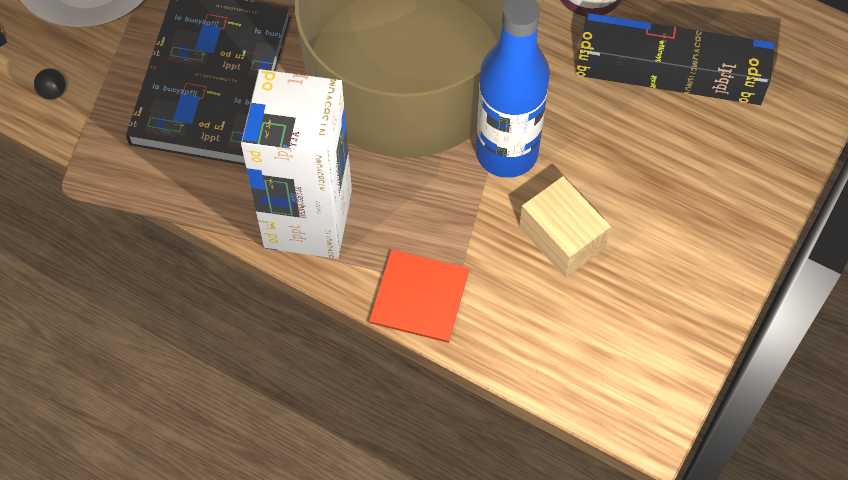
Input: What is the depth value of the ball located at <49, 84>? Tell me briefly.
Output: Somewhere near 1.42 metres.
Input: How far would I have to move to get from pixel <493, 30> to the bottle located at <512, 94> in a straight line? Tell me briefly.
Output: It comes to 0.21 metres.
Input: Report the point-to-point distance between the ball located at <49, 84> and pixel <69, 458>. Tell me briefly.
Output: Somewhere around 0.68 metres.
